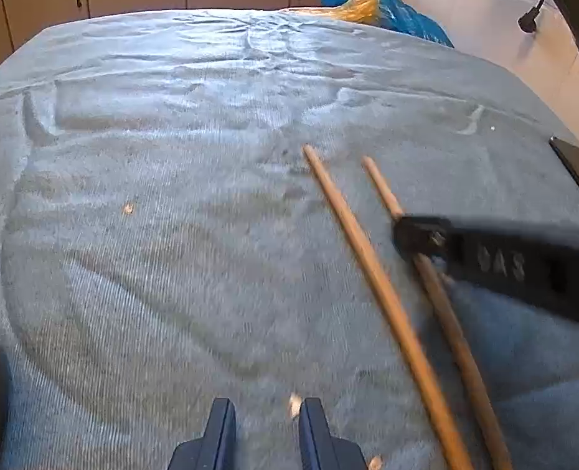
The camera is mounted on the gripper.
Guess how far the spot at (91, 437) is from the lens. 0.108 m
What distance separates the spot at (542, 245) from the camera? 0.083 m
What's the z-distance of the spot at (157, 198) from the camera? 0.191 m
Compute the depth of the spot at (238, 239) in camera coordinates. 0.179 m
